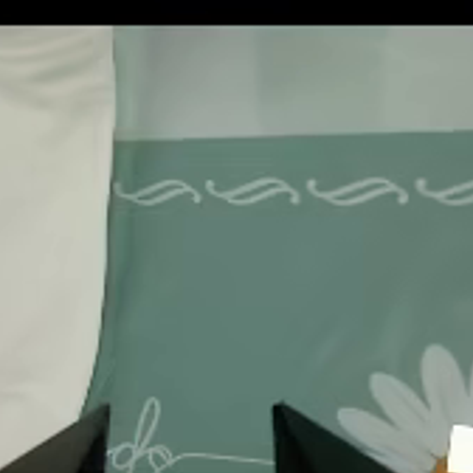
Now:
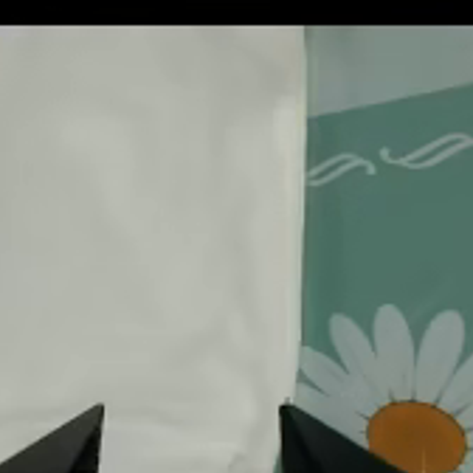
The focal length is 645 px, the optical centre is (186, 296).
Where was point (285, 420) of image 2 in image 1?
on the gripper
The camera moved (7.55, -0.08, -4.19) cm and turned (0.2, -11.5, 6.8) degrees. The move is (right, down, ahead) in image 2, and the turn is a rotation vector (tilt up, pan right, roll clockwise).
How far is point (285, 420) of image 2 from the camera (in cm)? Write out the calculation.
Match in image 1: it moves with the camera, so can't triangulate
Estimated depth ≈ 18.5 cm
